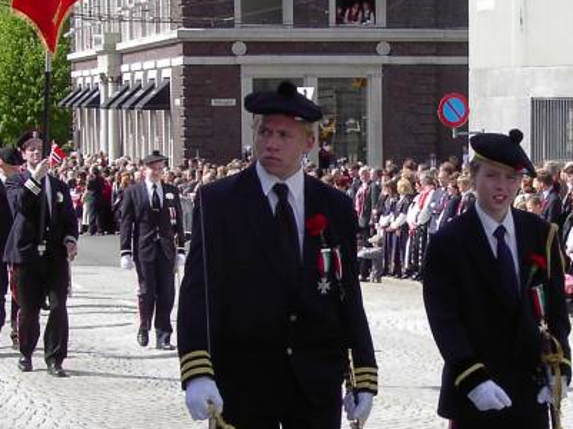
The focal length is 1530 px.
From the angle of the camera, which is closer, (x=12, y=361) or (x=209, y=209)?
(x=209, y=209)

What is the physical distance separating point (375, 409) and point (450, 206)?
10326 mm

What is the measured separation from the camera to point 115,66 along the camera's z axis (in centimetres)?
5842

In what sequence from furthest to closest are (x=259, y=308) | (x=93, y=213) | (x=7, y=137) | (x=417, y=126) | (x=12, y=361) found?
1. (x=7, y=137)
2. (x=417, y=126)
3. (x=93, y=213)
4. (x=12, y=361)
5. (x=259, y=308)

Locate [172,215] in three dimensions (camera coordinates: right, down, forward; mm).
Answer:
(-1148, 9, 15510)

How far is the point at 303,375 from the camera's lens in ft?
18.2

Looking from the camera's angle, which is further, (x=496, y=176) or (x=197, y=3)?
(x=197, y=3)

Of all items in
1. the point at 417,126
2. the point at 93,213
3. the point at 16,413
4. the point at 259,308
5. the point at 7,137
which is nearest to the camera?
the point at 259,308

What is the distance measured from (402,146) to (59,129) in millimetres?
27352

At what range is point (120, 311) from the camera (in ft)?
68.2

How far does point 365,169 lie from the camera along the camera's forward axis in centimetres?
2833

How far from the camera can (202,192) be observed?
5715 millimetres

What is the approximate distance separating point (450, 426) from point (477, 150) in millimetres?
1118

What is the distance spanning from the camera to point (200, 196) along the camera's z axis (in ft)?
18.7

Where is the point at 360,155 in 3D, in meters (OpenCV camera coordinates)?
(2.37, -1.89, 48.93)

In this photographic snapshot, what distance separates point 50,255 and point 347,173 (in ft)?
57.2

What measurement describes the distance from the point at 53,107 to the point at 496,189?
67451 mm

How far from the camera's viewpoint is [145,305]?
15984 millimetres

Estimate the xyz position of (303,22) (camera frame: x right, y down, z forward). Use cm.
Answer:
(55, -608, 4880)

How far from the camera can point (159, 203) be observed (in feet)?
50.7

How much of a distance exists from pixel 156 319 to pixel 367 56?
3372 cm

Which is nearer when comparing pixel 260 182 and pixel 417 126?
pixel 260 182

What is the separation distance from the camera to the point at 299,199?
578cm
